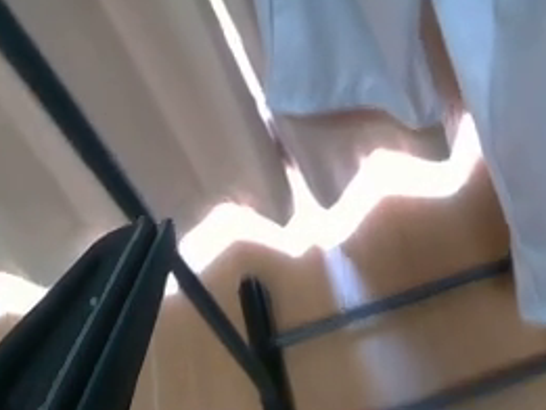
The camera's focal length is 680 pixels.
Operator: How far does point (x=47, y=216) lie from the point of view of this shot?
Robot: Estimated at 98.4 cm.
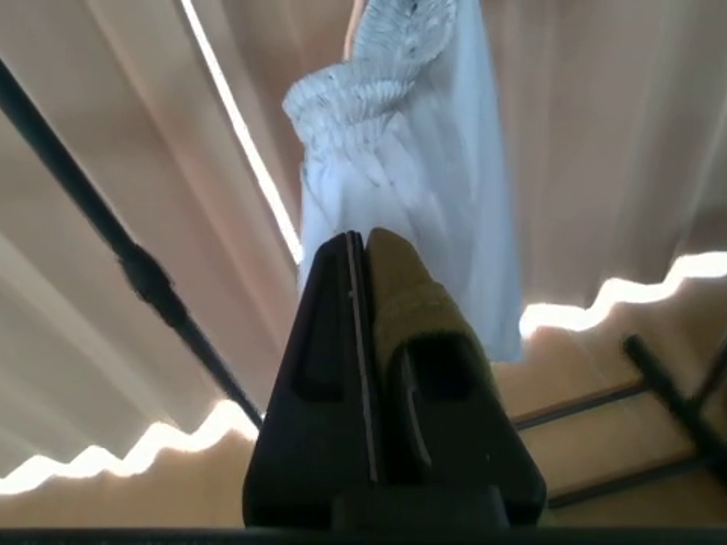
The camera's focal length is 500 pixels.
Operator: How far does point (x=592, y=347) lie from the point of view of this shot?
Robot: Estimated at 116.3 cm.
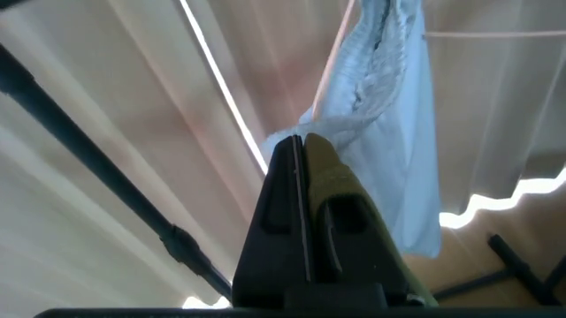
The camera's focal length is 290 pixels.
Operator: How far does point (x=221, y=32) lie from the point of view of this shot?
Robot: Estimated at 46.3 cm.
